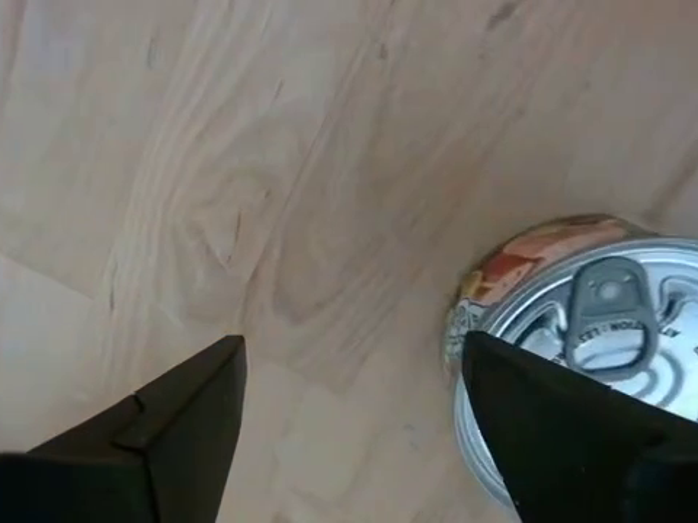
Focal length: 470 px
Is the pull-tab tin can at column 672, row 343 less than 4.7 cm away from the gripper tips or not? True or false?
false

